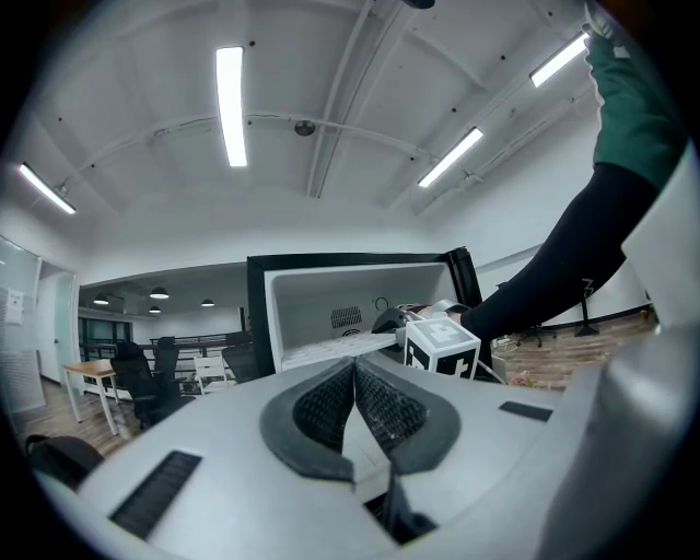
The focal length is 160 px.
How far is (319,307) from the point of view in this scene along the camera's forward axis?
41.6cm

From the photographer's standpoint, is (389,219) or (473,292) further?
(389,219)

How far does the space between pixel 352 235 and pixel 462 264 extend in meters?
2.828

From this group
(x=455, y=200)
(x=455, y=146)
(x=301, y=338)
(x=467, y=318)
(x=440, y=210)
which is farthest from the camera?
(x=440, y=210)

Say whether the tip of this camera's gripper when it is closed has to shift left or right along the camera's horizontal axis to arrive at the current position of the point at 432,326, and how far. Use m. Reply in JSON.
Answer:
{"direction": "right", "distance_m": 0.090}

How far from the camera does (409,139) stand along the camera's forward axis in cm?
198.4

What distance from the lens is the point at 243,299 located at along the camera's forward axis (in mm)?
2978

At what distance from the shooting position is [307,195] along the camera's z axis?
2809 mm

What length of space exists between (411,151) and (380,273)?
295.1 centimetres

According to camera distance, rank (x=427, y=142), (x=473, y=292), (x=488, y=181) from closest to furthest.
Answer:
1. (x=473, y=292)
2. (x=427, y=142)
3. (x=488, y=181)

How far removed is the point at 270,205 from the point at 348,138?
64.11 inches

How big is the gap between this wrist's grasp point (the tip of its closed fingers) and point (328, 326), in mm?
317

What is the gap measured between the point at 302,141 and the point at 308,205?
1.093 m

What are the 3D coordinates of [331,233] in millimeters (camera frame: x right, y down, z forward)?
(-344, -825, 2885)

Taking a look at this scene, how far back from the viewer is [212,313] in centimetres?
261.1

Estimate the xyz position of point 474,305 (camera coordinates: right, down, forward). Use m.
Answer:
(0.273, 0.059, 0.314)

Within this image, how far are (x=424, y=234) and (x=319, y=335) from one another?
412.1 centimetres

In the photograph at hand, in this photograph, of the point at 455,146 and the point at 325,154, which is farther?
the point at 325,154

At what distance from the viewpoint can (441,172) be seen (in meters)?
1.951

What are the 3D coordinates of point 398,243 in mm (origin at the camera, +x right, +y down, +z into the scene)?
(1029, -780, 3442)

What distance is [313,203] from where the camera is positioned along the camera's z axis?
283.2cm

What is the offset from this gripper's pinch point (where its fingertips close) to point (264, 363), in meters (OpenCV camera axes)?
(-0.109, 0.045, 0.057)

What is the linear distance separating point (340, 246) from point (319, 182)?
1.203 m

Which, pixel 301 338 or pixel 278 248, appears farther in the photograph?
pixel 278 248

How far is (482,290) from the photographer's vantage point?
9.774 feet

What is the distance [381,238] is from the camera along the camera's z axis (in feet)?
10.756

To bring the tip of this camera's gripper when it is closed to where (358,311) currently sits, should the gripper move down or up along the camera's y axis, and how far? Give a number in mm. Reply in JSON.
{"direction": "down", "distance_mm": 36}
